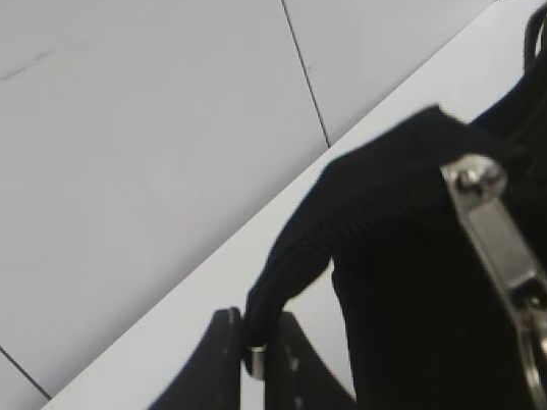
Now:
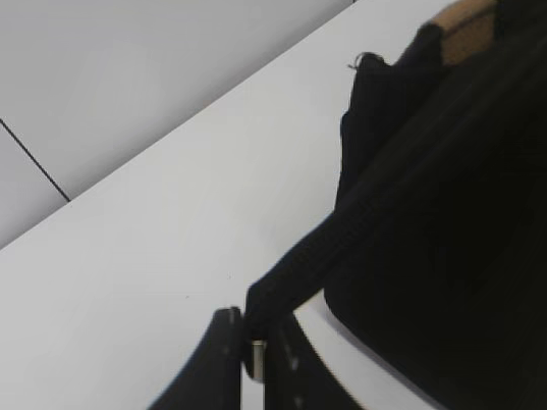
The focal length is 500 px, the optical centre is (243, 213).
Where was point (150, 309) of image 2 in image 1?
out of view
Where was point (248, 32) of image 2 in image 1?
[225, 188]
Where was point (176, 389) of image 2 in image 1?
on the gripper
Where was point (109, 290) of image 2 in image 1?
out of view
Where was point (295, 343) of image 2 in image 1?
on the gripper
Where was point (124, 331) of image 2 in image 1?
out of view
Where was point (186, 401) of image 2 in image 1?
on the gripper
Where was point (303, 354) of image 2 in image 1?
on the gripper
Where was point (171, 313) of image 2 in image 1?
out of view
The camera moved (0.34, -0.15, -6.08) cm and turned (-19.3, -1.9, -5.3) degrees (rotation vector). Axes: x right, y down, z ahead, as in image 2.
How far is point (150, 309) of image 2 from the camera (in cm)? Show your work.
In image 1: out of view, so can't triangulate
Depth by eye ≈ 36.1 cm
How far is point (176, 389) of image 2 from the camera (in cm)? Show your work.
In image 1: it moves with the camera, so can't triangulate
Depth by eye ≈ 8.4 cm
